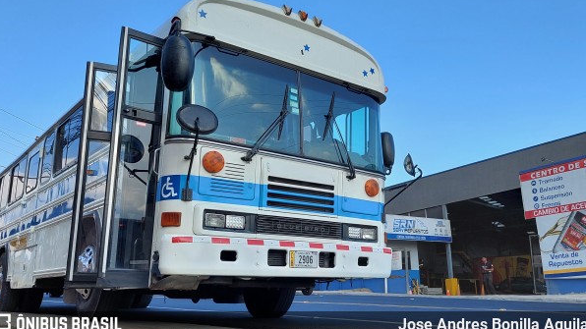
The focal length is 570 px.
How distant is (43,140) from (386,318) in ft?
19.3

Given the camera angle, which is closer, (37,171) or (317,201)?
(317,201)

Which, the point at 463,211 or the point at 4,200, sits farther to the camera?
the point at 463,211

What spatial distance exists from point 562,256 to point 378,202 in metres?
15.5

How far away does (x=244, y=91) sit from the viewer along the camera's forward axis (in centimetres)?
593

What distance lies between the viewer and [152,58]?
5879 millimetres

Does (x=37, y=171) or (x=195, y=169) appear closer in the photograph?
(x=195, y=169)

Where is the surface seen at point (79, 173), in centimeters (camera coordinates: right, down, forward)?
(-214, 9, 565)

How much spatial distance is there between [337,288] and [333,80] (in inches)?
963

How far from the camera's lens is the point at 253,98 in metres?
5.98

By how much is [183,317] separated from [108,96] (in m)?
4.30

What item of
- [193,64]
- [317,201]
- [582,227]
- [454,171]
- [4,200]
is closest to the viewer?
[193,64]

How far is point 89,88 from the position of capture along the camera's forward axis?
5676 millimetres

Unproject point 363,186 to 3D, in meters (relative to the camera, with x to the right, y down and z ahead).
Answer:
(0.83, 0.25, 6.70)

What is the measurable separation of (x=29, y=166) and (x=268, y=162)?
532 cm

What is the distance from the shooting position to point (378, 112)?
726 centimetres

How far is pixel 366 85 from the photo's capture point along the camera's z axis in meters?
7.10

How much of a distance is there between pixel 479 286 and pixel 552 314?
76.1 ft

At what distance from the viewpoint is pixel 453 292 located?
24.4 meters

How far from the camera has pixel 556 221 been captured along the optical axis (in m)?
20.0

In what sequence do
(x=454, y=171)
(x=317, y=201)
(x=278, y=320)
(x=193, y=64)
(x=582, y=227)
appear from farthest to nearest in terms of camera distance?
1. (x=454, y=171)
2. (x=582, y=227)
3. (x=278, y=320)
4. (x=317, y=201)
5. (x=193, y=64)

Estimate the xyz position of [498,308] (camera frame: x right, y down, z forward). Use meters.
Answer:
(4.18, 2.94, 11.56)

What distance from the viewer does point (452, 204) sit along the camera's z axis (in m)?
28.0
